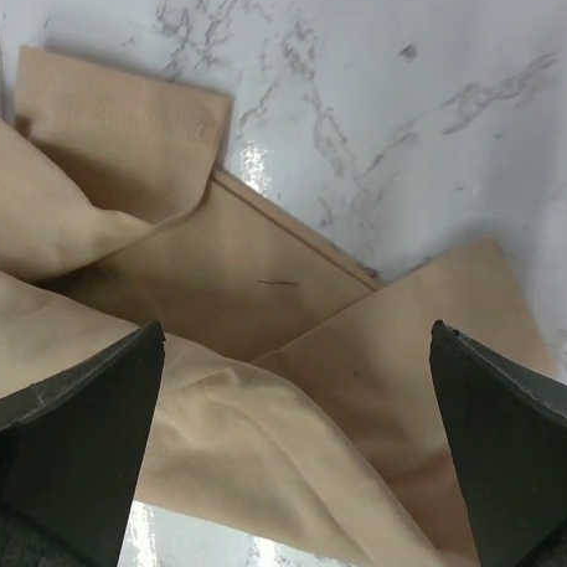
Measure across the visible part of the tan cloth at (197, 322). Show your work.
True span ≈ 12.6 cm
Endpoints: (144, 499), (239, 186)
Span in pixels = √((239 − 144)² + (499 − 186)²) = 327 px
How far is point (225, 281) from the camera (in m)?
0.206
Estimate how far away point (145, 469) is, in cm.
18.2
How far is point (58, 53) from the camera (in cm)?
19.6
